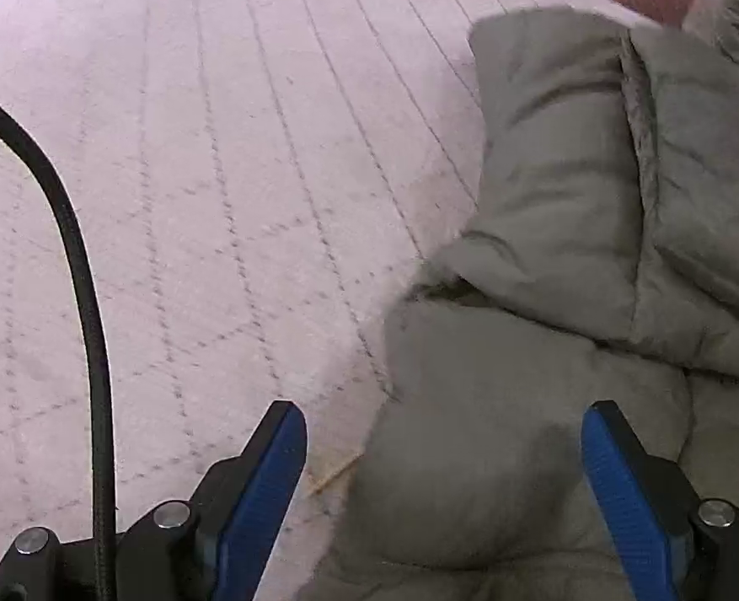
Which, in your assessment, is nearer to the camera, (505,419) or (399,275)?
(505,419)

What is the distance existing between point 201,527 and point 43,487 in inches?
4.54

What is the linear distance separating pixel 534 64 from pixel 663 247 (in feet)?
0.34

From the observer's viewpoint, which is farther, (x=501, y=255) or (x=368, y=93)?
(x=368, y=93)

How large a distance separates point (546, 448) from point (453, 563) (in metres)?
0.04

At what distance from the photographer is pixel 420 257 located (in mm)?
203

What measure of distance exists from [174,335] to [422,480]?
10.6 centimetres

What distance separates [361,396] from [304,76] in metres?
0.17

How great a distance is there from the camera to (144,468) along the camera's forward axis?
15.5cm

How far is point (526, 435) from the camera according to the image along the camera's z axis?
127 millimetres

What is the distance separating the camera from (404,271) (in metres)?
0.20

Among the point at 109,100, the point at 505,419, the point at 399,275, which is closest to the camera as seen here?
the point at 505,419

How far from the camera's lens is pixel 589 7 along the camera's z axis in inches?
13.55

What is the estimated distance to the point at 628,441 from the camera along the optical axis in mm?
91

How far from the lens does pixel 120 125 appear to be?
22.9 cm

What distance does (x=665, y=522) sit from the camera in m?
0.07

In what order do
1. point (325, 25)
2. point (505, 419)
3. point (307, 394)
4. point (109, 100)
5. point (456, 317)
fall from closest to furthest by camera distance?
point (505, 419) < point (456, 317) < point (307, 394) < point (109, 100) < point (325, 25)

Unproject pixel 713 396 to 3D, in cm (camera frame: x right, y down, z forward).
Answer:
(12.1, 3.6, 15.3)

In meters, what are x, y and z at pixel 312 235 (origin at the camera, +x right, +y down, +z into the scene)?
(-0.023, -0.025, 0.204)

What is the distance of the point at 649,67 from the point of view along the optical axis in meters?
0.17

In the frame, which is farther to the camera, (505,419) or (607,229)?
(607,229)

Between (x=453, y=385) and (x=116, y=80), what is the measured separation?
0.24 m

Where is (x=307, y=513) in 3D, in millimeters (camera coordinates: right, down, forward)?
(-21, 67, 154)
